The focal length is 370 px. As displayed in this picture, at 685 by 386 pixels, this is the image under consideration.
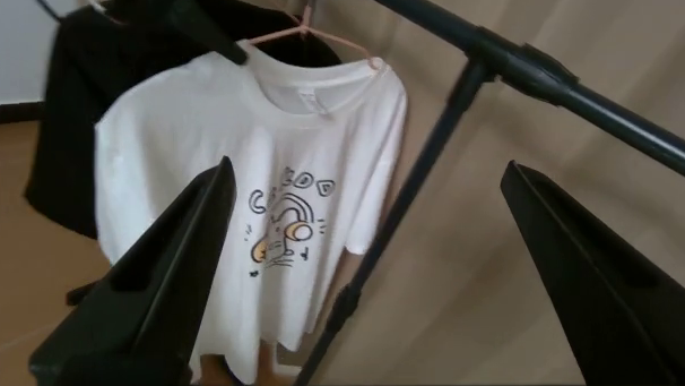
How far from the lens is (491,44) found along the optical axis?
275 mm

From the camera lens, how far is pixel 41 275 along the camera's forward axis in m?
1.10

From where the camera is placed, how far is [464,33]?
0.921ft

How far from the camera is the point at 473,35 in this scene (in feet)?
0.92

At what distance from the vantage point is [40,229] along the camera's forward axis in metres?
1.21

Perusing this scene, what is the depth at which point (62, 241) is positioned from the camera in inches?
47.54

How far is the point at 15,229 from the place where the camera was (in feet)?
3.90

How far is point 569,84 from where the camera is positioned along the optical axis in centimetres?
25.9
